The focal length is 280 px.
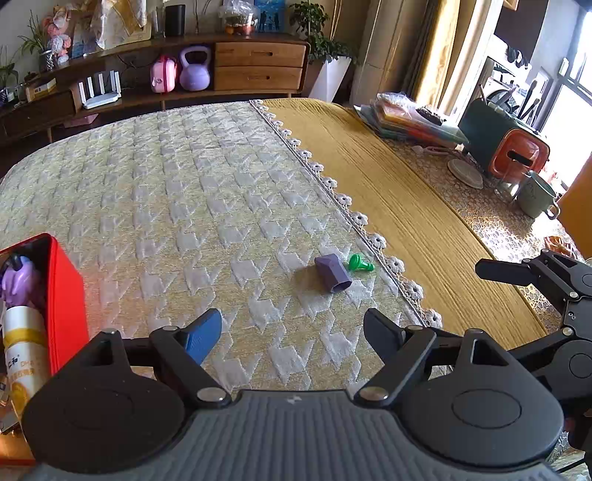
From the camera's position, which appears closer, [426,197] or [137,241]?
[137,241]

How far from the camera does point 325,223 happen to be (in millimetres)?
306

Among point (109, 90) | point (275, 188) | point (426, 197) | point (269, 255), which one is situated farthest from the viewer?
point (109, 90)

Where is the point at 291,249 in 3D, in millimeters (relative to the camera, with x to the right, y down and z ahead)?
(-1, 3, 274)

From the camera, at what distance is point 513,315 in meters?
0.26

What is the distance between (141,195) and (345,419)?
1.071ft

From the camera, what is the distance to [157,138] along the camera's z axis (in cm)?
37.8

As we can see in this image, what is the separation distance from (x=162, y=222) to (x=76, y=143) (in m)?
0.29

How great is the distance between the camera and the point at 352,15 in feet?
4.09

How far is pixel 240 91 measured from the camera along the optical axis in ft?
4.51

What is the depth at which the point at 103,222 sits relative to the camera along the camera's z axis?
0.853ft

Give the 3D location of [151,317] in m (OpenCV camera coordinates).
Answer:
(-0.118, 0.059, 0.206)

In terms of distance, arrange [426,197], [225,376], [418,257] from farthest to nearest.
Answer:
1. [426,197]
2. [418,257]
3. [225,376]

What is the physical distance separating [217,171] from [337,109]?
325 millimetres

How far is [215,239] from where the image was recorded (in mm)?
269

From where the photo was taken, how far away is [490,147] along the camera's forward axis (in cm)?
42.6

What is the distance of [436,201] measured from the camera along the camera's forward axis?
374 millimetres

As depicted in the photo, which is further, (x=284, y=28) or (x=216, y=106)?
(x=284, y=28)

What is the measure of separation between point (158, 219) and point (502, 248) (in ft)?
1.55

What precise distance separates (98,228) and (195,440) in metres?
0.29

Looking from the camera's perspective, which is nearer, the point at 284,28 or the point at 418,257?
the point at 418,257

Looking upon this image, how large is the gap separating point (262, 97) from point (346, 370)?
1.64 m

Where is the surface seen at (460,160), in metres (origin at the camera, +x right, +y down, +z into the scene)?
(0.344, -0.178, 0.478)
